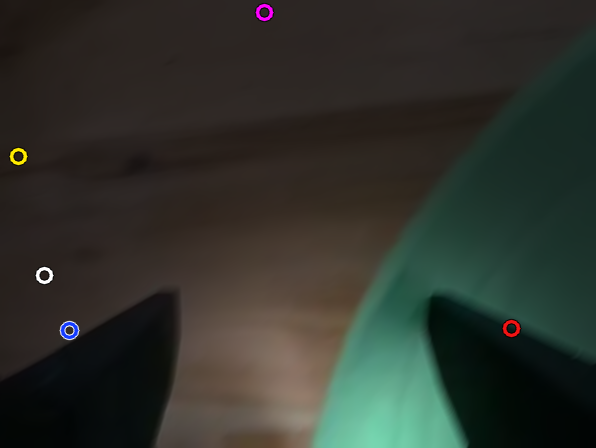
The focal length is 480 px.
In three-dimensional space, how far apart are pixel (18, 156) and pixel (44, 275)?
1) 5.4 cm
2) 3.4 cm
2)
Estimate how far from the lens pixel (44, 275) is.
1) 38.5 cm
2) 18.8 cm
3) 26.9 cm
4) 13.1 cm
4)
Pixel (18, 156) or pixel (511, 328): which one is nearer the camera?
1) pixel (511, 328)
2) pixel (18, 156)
1)
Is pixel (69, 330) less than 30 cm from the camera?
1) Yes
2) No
1)
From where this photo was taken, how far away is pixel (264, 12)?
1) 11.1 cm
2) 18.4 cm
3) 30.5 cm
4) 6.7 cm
1)
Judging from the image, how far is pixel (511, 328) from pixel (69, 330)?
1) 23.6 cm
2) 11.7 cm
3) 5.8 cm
2)
